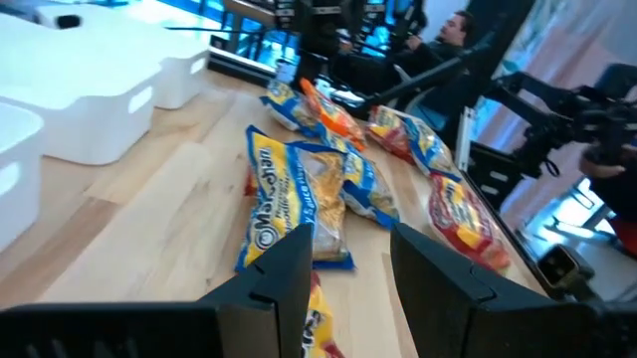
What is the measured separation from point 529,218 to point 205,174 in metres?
3.488

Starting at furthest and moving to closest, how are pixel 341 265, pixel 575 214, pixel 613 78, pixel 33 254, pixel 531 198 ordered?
pixel 575 214
pixel 531 198
pixel 613 78
pixel 341 265
pixel 33 254

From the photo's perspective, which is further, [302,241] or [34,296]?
[34,296]

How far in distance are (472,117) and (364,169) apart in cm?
47.1

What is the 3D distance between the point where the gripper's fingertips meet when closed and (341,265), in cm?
22.5

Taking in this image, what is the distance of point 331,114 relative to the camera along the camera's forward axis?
549mm

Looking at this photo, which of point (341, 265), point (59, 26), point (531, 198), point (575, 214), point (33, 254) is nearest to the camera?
point (33, 254)

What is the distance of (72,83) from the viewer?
1.254ft

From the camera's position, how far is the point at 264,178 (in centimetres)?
29.7

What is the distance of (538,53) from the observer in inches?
127.10

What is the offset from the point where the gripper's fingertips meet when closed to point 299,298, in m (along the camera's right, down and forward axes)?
(-0.016, 0.010, -0.030)

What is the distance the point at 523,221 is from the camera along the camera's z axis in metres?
3.128

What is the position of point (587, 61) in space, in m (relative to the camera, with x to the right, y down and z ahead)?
(2.424, -1.102, 2.902)

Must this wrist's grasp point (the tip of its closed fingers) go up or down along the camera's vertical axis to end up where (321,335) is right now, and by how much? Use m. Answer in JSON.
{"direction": "down", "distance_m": 0.070}

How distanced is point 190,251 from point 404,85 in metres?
0.623

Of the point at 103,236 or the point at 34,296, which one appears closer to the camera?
the point at 34,296

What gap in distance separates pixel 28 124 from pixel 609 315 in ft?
1.022

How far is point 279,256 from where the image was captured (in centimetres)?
7.9

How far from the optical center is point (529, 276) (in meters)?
0.424

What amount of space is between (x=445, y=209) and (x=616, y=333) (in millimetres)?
393

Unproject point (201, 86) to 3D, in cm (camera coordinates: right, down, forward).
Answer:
(-23.0, -18.3, 61.2)

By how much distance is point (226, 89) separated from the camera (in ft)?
2.088

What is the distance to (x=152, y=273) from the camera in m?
0.248

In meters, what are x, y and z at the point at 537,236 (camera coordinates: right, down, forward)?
(2.190, 0.551, 3.233)

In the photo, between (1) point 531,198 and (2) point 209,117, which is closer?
(2) point 209,117

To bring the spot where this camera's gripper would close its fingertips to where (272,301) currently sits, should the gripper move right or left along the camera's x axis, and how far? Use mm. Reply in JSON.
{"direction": "left", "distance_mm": 19}

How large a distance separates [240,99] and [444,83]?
0.481 m
